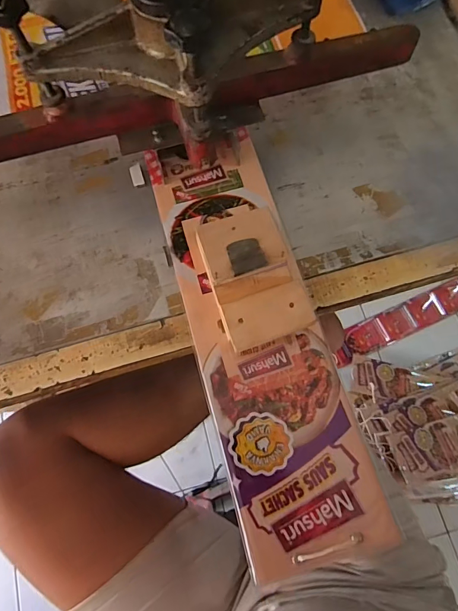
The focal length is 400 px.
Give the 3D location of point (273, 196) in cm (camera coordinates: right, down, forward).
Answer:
(4.9, -12.1, 43.9)

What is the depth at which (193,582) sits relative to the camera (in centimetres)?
48.9

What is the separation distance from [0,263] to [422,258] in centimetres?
44.7

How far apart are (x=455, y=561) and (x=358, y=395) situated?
0.54 metres

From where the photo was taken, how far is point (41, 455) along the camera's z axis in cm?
47.4

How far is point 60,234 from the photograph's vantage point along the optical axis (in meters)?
0.43

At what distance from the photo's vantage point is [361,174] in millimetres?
450

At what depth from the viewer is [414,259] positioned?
0.42 meters

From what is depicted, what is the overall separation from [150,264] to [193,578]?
0.39 metres

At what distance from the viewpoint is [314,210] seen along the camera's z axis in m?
0.43

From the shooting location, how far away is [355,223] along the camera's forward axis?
0.43 meters

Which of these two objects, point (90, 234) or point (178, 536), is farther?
point (178, 536)

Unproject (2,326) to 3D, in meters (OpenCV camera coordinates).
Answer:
(-0.228, 0.021, 0.399)

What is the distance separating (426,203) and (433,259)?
0.222ft

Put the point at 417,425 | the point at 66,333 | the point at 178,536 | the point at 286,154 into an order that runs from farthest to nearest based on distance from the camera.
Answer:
the point at 417,425 > the point at 178,536 > the point at 286,154 > the point at 66,333

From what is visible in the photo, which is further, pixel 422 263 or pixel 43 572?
pixel 43 572

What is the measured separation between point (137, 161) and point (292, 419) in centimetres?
32.9

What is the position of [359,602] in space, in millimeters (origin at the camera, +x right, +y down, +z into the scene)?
(150, 341, 453)

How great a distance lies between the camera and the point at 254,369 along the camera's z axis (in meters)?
0.38

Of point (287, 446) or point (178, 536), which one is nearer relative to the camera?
point (287, 446)

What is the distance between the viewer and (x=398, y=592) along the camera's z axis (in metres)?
0.46

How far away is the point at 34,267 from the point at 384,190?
0.39m

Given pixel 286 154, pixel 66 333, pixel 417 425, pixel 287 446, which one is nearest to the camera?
pixel 287 446
